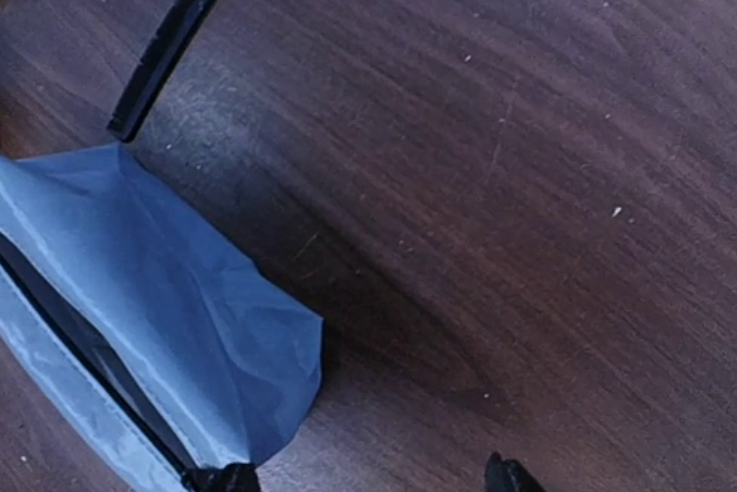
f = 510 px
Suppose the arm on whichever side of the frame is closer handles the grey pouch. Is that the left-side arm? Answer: Yes
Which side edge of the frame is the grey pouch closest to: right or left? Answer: Left
